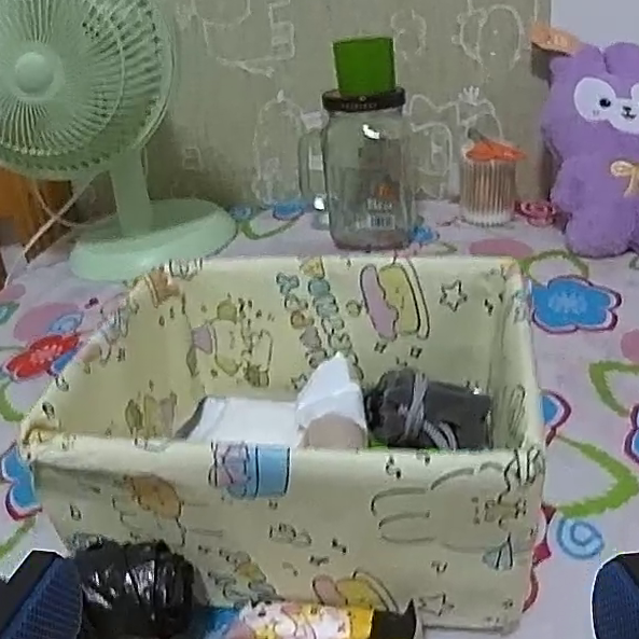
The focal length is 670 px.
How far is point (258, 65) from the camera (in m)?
0.644
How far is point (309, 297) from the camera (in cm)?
34.7
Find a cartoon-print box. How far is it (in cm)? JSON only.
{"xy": [385, 529], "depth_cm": 22.3}
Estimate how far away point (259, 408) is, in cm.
37.9
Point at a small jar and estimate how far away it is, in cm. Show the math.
Location: (367, 160)
Endpoints: (323, 173), (409, 165)
Span in pixels = √((409 − 323)² + (173 − 165)²) = 86 px
Physical span ≈ 7.5 cm
Distance from the camera = focal length × physical span / span in pixels = 670 × 7.5 / 86 = 58.4 cm
